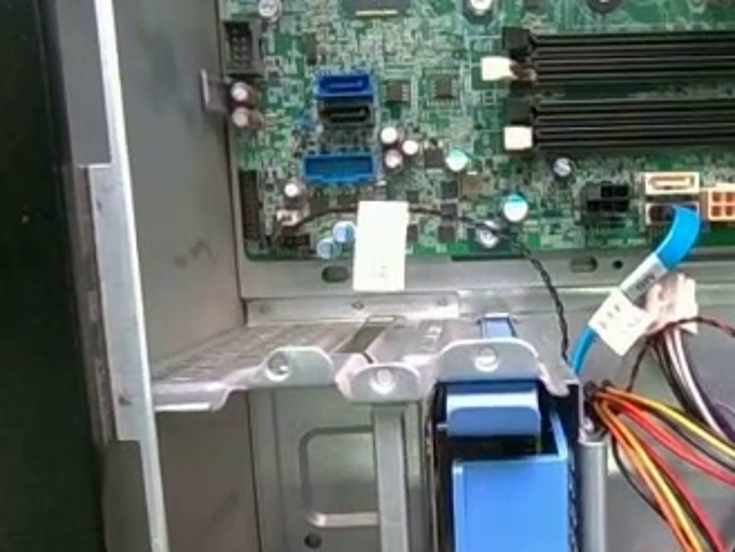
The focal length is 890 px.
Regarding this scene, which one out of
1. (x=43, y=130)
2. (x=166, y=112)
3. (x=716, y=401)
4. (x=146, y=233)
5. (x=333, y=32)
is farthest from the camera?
(x=333, y=32)

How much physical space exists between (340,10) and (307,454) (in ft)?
0.49

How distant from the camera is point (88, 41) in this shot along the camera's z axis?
147mm

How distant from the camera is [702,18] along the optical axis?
0.28 metres

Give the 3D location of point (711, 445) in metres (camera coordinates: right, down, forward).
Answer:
(0.094, 0.046, 0.229)

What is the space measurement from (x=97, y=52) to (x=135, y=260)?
3.2 centimetres

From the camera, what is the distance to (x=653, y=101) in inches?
10.91

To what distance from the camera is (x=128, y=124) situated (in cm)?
22.4

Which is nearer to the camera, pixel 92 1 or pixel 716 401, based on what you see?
pixel 92 1

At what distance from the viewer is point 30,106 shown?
14.3 cm

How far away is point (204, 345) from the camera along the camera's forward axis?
0.845 ft

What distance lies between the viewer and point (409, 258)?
0.978ft

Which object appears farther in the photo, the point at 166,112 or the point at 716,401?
the point at 716,401

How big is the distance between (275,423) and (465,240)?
0.307 ft

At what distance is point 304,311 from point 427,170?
2.55 inches

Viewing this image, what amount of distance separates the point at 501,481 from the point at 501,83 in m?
0.16

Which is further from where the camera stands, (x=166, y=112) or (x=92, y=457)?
(x=166, y=112)

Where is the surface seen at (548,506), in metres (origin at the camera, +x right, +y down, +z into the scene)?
(0.032, 0.041, 0.153)

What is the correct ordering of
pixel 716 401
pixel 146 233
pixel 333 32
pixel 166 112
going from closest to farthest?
pixel 146 233 < pixel 166 112 < pixel 716 401 < pixel 333 32

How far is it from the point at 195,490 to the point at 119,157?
12.7cm

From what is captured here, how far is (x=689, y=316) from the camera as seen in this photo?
0.28 metres

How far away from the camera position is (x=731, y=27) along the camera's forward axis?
277 mm

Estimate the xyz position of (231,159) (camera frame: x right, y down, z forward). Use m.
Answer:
(-0.043, -0.036, 0.298)
